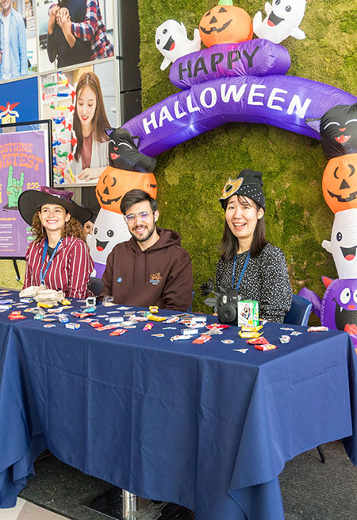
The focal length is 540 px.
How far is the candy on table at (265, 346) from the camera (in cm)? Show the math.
Opposite edges: (255, 348), (275, 345)
True span ≈ 6.6 cm
Apparent span = sqrt((275 - 255)^2 + (348 - 345)^2) = 20 px
Depth = focal length * true span / apparent span = 540 * 6.6 / 20 = 178.2 cm
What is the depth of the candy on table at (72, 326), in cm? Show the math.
Opposite edges: (64, 325), (80, 327)
True span ≈ 6.1 cm
Apparent span = sqrt((80 - 64)^2 + (327 - 325)^2) = 16 px
Depth = focal length * true span / apparent span = 540 * 6.1 / 16 = 205.9 cm
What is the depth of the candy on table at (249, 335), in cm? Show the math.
Opposite edges: (238, 334), (260, 335)
True span ≈ 7.7 cm
Apparent span = sqrt((260 - 238)^2 + (335 - 334)^2) = 22 px
Depth = focal length * true span / apparent span = 540 * 7.7 / 22 = 189.0 cm
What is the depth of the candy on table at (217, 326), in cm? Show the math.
Opposite edges: (206, 326), (229, 325)
True span ≈ 8.9 cm
Apparent span = sqrt((229 - 206)^2 + (326 - 325)^2) = 23 px
Depth = focal length * true span / apparent span = 540 * 8.9 / 23 = 209.0 cm
